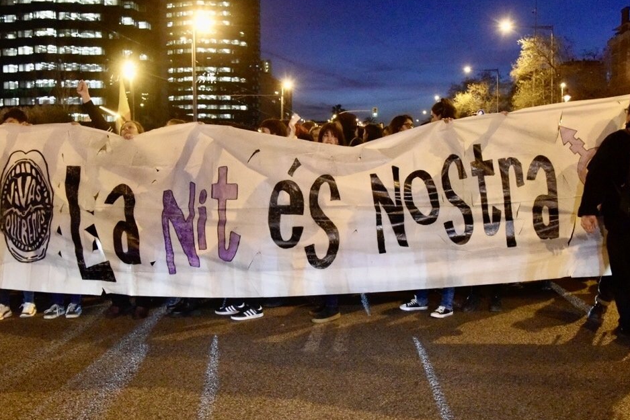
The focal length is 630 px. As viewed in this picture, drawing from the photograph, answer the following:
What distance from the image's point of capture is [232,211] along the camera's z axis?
6045 millimetres

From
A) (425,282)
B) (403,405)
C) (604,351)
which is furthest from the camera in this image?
(425,282)

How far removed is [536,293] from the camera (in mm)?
6611

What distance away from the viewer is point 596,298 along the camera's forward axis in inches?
221

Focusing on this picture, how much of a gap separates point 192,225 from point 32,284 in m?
1.75

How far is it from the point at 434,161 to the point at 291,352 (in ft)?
7.67

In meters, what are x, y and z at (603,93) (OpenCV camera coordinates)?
(24.53, -9.90, 51.59)

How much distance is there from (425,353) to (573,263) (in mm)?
2121

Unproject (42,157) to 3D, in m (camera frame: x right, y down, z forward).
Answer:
(-2.71, -0.52, 6.49)

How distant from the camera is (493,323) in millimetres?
5527

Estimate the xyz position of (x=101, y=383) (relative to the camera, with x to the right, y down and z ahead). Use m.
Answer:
(-1.48, 1.21, 4.47)

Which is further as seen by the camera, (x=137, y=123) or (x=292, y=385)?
(x=137, y=123)

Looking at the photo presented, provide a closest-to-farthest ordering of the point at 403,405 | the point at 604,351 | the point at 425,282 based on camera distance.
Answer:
1. the point at 403,405
2. the point at 604,351
3. the point at 425,282

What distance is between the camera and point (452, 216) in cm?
595

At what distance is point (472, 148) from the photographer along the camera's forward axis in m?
6.04

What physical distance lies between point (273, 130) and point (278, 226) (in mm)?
1871

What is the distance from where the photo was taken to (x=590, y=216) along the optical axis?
485 centimetres

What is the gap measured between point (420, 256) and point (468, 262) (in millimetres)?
470

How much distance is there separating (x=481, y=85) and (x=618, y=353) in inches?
2793

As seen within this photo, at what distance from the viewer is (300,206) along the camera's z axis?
5.99 metres

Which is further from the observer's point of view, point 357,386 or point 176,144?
point 176,144

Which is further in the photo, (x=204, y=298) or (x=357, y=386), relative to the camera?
(x=204, y=298)

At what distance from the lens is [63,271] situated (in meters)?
6.31
